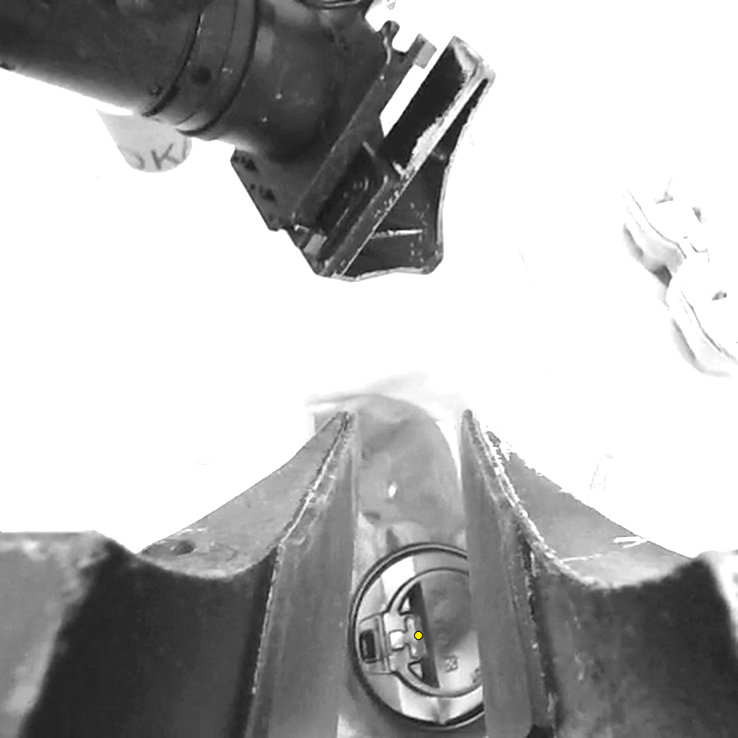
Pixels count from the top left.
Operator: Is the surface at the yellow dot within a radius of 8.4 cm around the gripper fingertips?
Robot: Nope.
